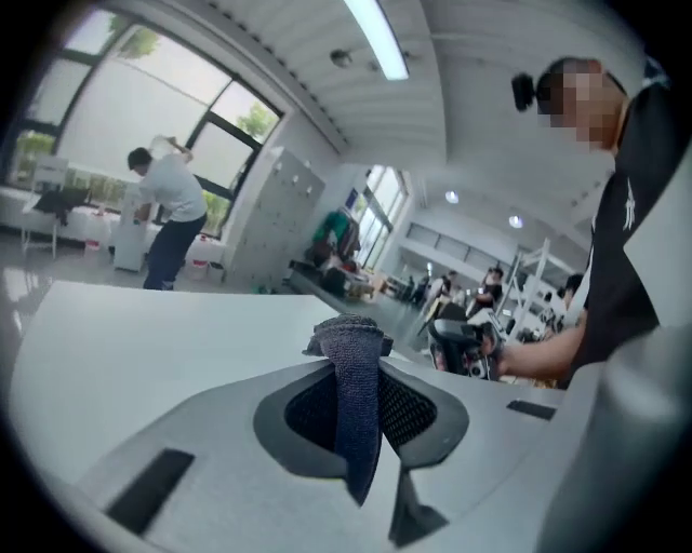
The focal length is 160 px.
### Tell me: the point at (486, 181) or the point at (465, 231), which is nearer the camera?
the point at (486, 181)

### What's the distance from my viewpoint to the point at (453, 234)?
about 5.74 meters

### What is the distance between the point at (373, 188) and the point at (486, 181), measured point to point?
about 3.73 meters

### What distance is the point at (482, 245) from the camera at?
about 5.23 meters

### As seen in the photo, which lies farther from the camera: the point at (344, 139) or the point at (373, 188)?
the point at (373, 188)

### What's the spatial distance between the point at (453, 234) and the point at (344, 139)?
about 5.20 meters

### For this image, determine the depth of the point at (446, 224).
about 5.89 meters

